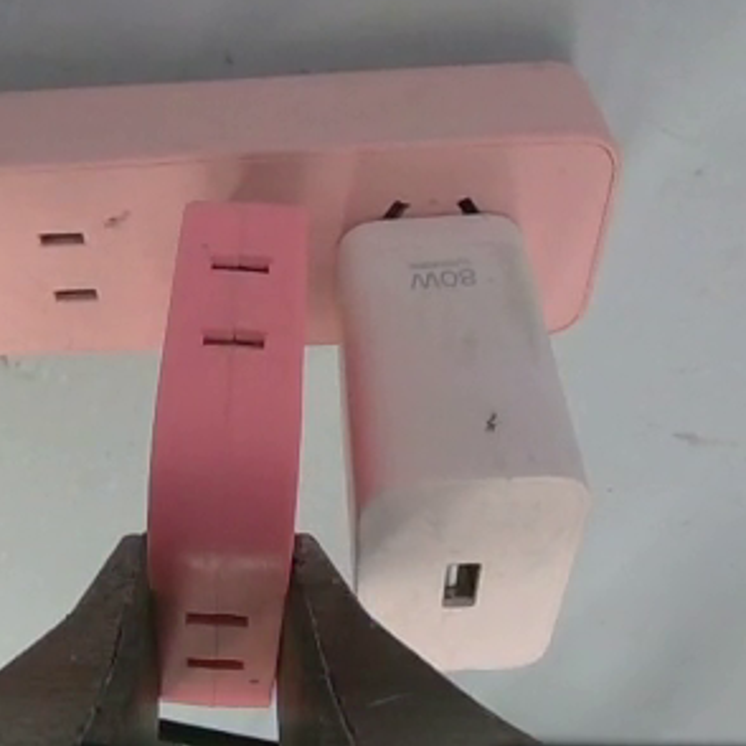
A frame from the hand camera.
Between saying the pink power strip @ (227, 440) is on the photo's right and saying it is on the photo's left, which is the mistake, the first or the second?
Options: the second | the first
the first

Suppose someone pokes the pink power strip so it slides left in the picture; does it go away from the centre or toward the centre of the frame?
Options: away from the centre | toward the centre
away from the centre

